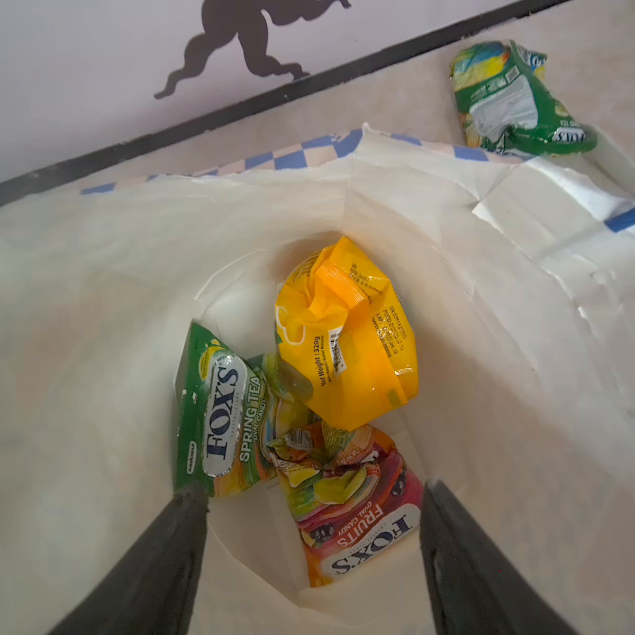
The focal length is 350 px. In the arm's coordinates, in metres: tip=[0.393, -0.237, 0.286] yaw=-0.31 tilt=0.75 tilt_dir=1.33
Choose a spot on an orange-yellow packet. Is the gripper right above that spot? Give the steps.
Orange-yellow packet: pixel (344, 339)
Where the gripper would land: (325, 440)
Offset right in the picture ~ 0.018 m
Offset up in the picture ~ 0.073 m
Picture right, in the arm's axes = (cos(yaw), sin(yaw)) = (cos(-0.31), sin(-0.31)) = (0.952, -0.305)
Picture up, in the arm's axes = (-sin(yaw), cos(yaw)) = (0.305, 0.952)
Move = offset right * picture right + offset up * picture up = 0.018 * (0.952, -0.305) + 0.073 * (0.305, 0.952) = (0.039, 0.064) m
New position = tip + move = (0.393, -0.237) + (0.039, 0.064) = (0.432, -0.173) m
Distance to move = sqrt(0.039**2 + 0.064**2) = 0.075 m
Lined up (within 0.02 m)? 0.075 >= 0.02, so no
